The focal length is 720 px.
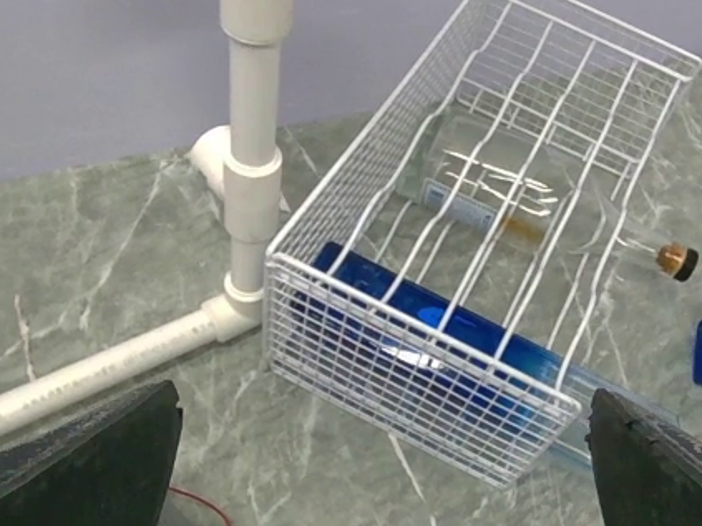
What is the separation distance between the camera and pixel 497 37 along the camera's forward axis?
67.8cm

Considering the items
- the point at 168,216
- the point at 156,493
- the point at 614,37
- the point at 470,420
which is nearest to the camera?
the point at 156,493

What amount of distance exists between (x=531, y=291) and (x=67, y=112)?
0.402m

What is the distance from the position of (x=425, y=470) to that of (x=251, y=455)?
0.408 feet

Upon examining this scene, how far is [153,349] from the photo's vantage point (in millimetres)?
518

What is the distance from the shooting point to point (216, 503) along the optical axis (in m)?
0.478

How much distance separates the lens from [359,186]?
53.1 cm

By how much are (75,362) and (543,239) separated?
39.8 centimetres

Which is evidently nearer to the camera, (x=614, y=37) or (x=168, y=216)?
(x=168, y=216)

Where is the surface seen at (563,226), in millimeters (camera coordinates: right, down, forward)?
(193, -33, 640)

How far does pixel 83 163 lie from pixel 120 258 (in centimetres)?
10.6

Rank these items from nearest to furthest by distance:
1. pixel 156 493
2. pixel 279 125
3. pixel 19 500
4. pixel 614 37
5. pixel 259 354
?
pixel 19 500 < pixel 156 493 < pixel 259 354 < pixel 279 125 < pixel 614 37

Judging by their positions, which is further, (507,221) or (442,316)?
(507,221)

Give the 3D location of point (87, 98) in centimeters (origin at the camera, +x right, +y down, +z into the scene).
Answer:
(-20.7, -12.9, 59.6)

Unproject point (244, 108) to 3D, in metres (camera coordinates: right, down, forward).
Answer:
(-0.055, -0.081, 0.392)

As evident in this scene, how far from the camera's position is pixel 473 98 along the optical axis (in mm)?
737

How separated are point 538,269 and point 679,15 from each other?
1.272 feet

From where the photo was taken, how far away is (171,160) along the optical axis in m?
0.654

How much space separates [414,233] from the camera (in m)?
0.627

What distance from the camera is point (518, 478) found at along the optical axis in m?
0.510

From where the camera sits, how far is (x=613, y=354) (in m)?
0.583

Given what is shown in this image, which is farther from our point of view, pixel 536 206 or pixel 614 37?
pixel 614 37

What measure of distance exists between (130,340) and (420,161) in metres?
0.254
